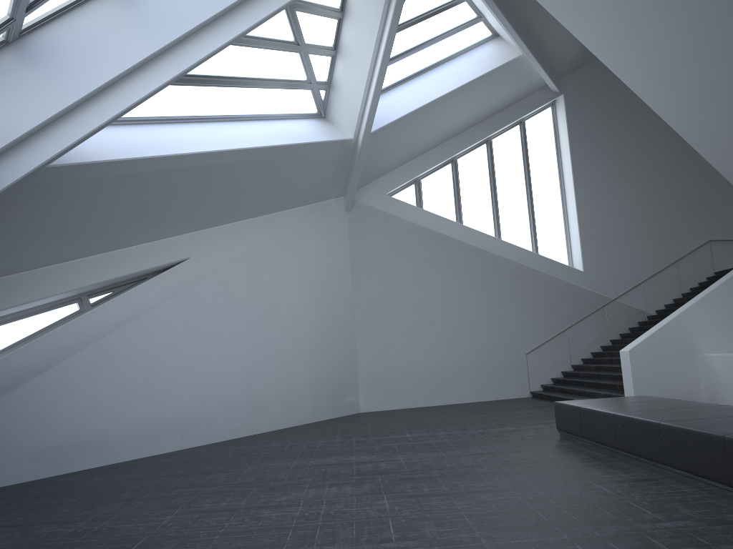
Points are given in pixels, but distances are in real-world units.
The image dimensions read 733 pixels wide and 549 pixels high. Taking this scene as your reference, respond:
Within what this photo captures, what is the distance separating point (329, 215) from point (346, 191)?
2.99ft

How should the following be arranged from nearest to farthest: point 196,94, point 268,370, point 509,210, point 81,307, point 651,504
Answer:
point 651,504
point 81,307
point 196,94
point 268,370
point 509,210

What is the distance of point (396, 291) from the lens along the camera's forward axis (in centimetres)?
1796

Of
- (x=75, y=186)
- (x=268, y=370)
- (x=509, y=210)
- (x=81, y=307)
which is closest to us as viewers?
(x=75, y=186)

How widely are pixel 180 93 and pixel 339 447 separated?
23.0ft

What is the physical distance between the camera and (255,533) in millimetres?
5468

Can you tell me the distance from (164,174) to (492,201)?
38.2 feet

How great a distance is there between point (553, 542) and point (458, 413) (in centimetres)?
1055

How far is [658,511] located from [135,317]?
881 cm

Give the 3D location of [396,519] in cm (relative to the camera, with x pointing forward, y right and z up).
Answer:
(564, 26, -218)

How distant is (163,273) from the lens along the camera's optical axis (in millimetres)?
11951

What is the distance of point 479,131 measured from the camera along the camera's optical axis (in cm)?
1955

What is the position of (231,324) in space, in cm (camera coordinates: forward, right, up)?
(1322, -281, -104)

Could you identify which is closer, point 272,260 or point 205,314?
point 205,314

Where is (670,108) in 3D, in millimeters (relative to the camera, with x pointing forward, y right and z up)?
(13139, 6290, 3445)

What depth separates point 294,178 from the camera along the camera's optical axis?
14.9m

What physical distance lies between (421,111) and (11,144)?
11.3m

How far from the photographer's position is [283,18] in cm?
1275

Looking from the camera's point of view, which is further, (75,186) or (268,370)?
(268,370)

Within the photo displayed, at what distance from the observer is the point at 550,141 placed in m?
21.0

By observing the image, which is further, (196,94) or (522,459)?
(196,94)

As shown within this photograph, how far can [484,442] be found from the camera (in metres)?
9.98

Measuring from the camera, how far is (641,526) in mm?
4924
